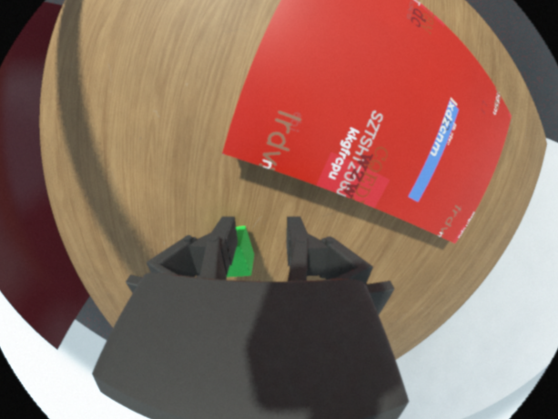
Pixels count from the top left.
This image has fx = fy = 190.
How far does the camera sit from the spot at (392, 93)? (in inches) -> 3.5 in
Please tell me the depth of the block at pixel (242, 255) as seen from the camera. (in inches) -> 5.3 in
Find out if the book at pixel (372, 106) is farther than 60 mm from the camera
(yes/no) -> yes
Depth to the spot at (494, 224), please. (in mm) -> 164 mm
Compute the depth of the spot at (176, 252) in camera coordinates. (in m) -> 0.088 m
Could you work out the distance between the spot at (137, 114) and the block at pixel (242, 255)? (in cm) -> 13.6 cm
